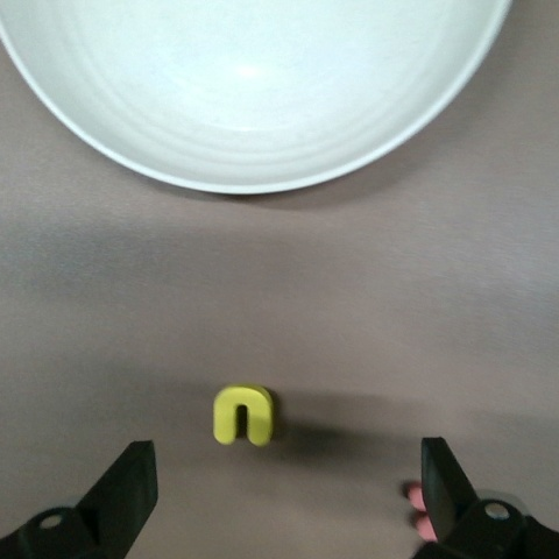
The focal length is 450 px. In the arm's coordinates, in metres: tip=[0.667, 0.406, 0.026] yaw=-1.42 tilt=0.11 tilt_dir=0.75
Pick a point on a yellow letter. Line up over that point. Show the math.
Yellow letter: at (253, 396)
Going straight down, the gripper lands at: (298, 416)
Offset right in the picture ≈ -0.018 m
Offset up in the picture ≈ 0.011 m
Picture right, in the arm's axes = (cos(yaw), sin(yaw)) = (cos(-1.42), sin(-1.42)) = (0.150, -0.989)
Picture up, in the arm's axes = (-sin(yaw), cos(yaw)) = (0.989, 0.150)
Move = offset right × picture right + offset up × picture up = -0.018 × (0.150, -0.989) + 0.011 × (0.989, 0.150) = (0.008, 0.019) m
New position = tip + move = (0.667, 0.406) + (0.008, 0.019) = (0.675, 0.425) m
Length of the move = √(0.008² + 0.019²) = 0.021 m
Lined up already (within 0.02 m)? 0.021 ≥ 0.02, so no
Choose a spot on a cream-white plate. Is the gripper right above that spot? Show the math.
Cream-white plate: at (217, 96)
Going straight down, the gripper lands at: (298, 416)
Offset right in the picture ≈ -0.031 m
Offset up in the picture ≈ 0.136 m
Picture right, in the arm's axes = (cos(yaw), sin(yaw)) = (cos(-1.42), sin(-1.42)) = (0.150, -0.989)
Picture up, in the arm's axes = (-sin(yaw), cos(yaw)) = (0.989, 0.150)
Move = offset right × picture right + offset up × picture up = -0.031 × (0.150, -0.989) + 0.136 × (0.989, 0.150) = (0.130, 0.051) m
New position = tip + move = (0.667, 0.406) + (0.130, 0.051) = (0.797, 0.457) m
Length of the move = √(0.130² + 0.051²) = 0.140 m
Lined up (within 0.02 m)? 0.140 ≥ 0.02, so no
